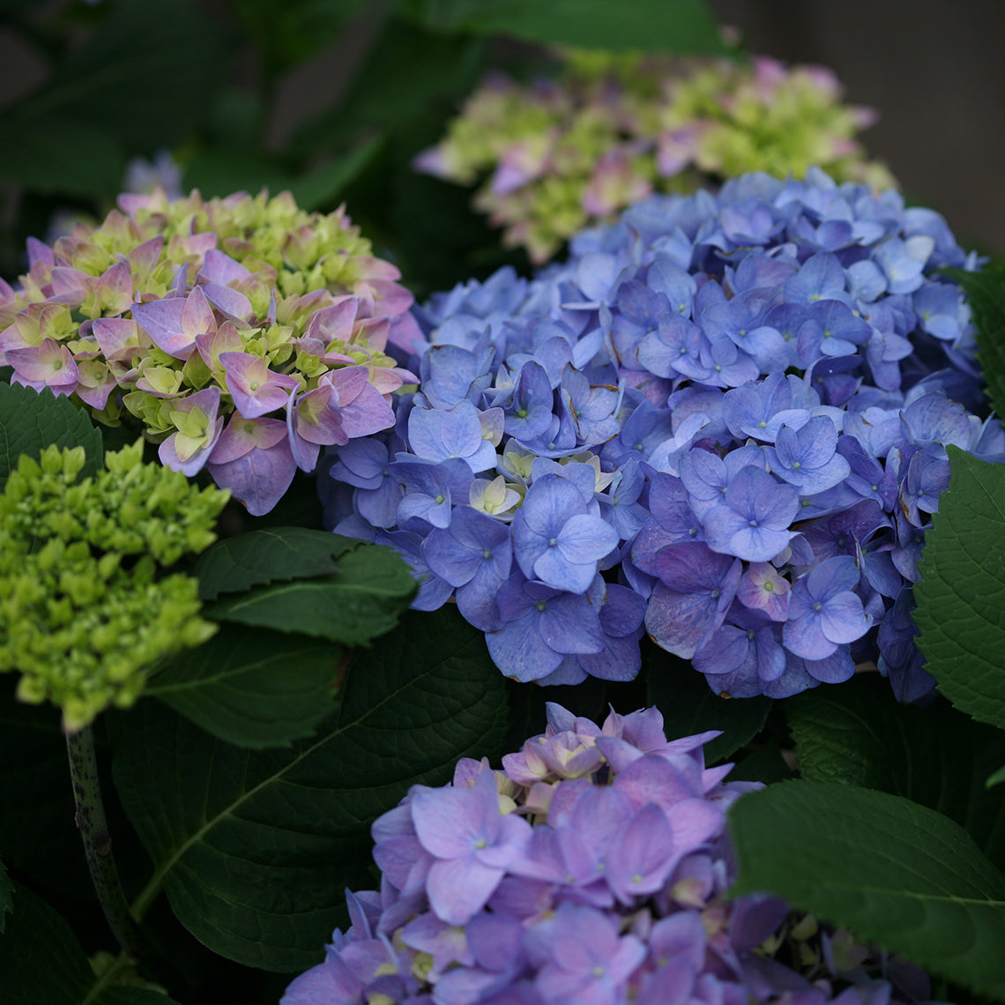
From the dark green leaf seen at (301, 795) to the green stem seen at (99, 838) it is 5 centimetres.
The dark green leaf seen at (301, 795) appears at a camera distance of 39 centimetres.
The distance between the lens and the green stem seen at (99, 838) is 38 centimetres.
